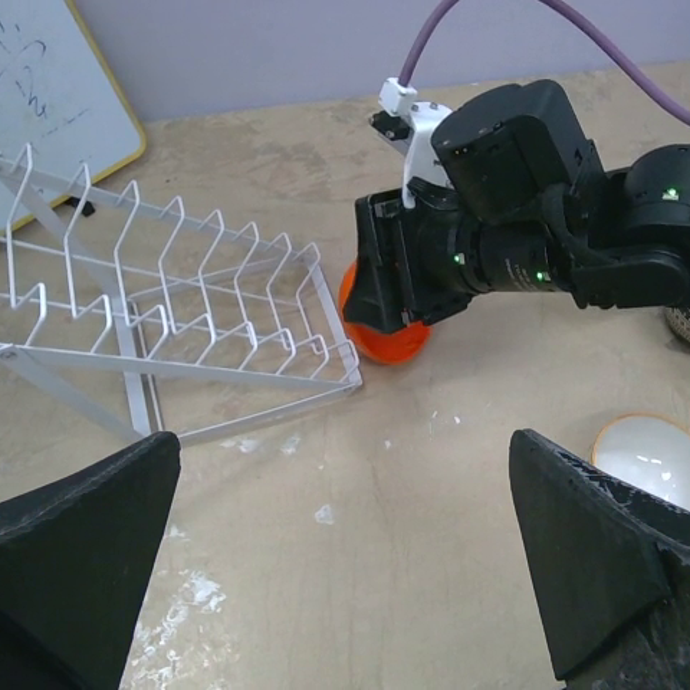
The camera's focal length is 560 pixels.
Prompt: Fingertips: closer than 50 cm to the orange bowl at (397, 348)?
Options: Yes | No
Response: Yes

